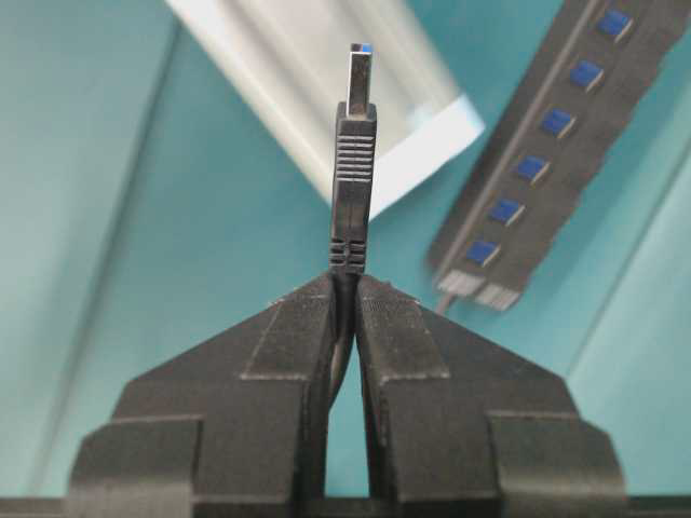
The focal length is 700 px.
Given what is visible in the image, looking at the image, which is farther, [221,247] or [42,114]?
[221,247]

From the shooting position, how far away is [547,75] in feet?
0.908

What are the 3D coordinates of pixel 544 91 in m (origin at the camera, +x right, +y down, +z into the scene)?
(0.076, -0.069, 0.276)

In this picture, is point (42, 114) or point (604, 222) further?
point (604, 222)

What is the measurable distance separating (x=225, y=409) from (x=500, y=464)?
30 mm

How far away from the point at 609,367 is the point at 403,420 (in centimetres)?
32.9

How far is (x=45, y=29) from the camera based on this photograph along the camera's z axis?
9.93 inches

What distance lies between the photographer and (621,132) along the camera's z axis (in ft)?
0.944

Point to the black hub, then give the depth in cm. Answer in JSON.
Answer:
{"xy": [545, 151], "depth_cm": 28.5}

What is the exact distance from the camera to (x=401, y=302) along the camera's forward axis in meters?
0.127

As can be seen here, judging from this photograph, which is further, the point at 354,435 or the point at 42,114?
the point at 354,435

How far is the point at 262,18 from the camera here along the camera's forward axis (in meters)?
0.250

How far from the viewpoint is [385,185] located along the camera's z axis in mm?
283

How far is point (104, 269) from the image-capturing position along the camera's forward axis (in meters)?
0.299

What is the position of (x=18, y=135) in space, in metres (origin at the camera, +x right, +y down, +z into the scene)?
(-0.125, -0.050, 0.266)

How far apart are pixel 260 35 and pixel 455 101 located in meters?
0.078

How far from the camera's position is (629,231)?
336mm

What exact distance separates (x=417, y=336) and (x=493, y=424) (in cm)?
3.0
